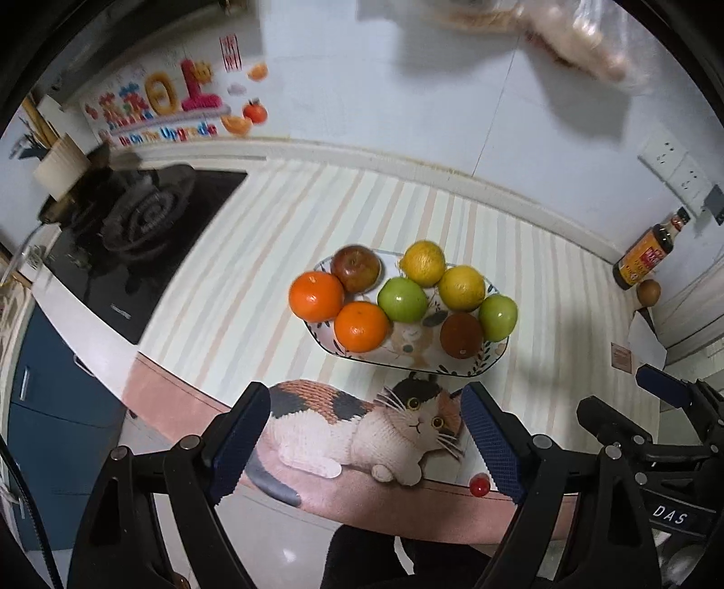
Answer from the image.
**Question:** Which is further into the scene, pixel (129,282) or the patterned plate @ (496,356)?
**Answer:** pixel (129,282)

**Question:** Which is further into the scene, pixel (379,123) or pixel (404,472)?
**Answer:** pixel (379,123)

**Question:** What's the spatial distance between pixel (317,274) and the patterned plate @ (496,356)? (Unit: inches)
**Answer:** 9.6 inches

**Question:** Work out how far pixel (423,343) is from the camera's viewpoint. (Unit: inches)
**Answer:** 13.9 inches

**Question:** Please report the distance between the lens and pixel (317,274). (Unit: inches)
**Answer:** 12.4 inches

**Question:** camera to pixel (573,383) distance pls
(Unit: inches)
**Answer:** 13.2 inches

